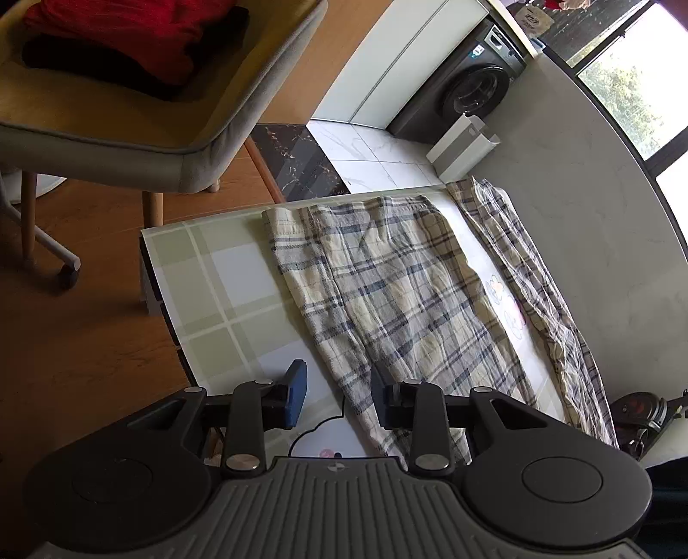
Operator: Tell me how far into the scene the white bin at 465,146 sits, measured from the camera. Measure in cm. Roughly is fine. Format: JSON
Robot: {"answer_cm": 143}
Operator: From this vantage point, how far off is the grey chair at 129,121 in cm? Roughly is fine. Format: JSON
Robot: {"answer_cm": 26}
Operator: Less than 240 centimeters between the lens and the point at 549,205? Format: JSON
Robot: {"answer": true}
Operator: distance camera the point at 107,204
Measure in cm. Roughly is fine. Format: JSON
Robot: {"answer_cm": 63}
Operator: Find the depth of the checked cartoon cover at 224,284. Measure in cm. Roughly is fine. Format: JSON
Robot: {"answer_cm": 18}
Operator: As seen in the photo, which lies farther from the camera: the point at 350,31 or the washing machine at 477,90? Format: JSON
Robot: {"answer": "washing machine at 477,90"}
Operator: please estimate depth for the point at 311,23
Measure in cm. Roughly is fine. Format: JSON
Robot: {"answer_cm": 22}
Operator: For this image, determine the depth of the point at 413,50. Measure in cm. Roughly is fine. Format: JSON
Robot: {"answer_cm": 105}
